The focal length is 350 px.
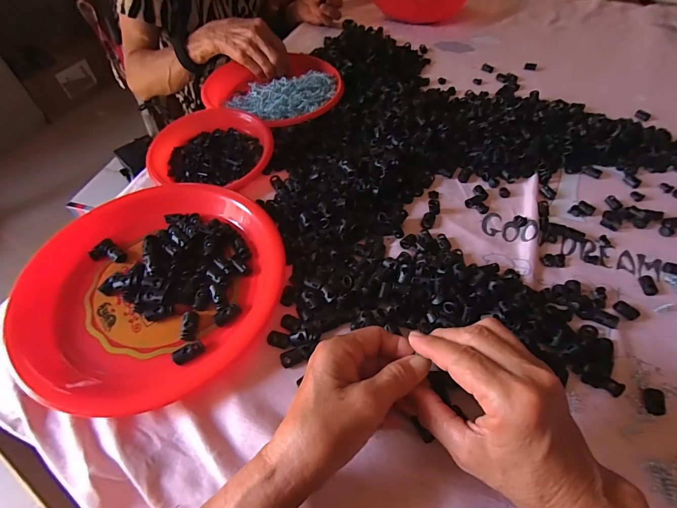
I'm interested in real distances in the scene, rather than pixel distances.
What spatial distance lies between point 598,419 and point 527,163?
0.311m

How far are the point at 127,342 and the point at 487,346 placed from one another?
31.3 cm

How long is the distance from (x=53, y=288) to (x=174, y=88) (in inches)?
18.55

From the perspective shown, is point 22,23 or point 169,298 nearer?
point 169,298

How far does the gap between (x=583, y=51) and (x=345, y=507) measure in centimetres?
82.8

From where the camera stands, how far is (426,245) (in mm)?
392

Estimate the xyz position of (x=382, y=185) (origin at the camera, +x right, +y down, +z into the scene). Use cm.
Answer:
(5.4, -8.4, 42.4)

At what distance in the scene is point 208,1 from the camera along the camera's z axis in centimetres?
68.7

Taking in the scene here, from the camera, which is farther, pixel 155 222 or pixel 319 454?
pixel 155 222

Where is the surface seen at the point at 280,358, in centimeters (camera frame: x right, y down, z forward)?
(-5.4, 9.6, 31.9)

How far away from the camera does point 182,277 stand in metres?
0.364

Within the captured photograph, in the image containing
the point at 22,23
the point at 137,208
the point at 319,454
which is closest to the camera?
the point at 319,454

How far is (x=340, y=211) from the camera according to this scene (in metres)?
0.402

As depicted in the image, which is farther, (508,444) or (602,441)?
(602,441)

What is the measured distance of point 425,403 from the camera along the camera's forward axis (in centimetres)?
24.6

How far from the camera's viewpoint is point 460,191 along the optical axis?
0.451 metres

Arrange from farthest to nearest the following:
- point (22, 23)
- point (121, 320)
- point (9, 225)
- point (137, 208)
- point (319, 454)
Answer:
point (22, 23) → point (9, 225) → point (137, 208) → point (121, 320) → point (319, 454)

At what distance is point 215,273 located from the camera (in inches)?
14.33

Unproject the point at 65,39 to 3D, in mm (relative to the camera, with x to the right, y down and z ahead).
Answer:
(-1092, -857, 1385)

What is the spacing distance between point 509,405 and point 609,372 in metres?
0.180

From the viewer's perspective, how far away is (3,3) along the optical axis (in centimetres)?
120.5

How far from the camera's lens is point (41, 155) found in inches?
48.30

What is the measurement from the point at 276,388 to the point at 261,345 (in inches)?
1.59
